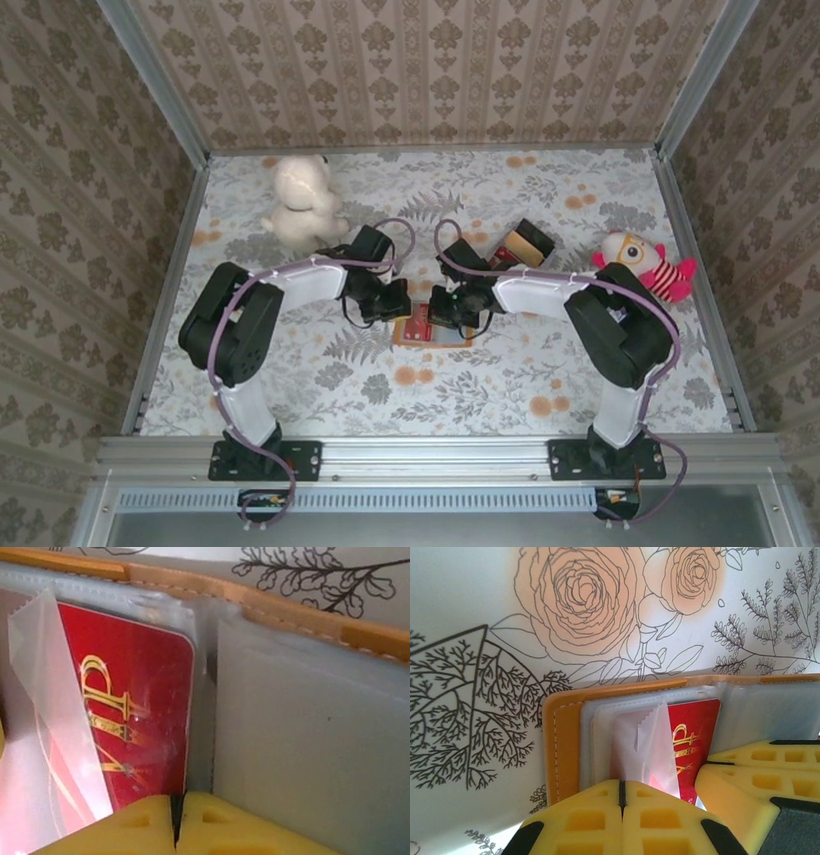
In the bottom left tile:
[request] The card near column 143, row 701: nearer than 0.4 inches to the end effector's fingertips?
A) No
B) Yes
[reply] A) No
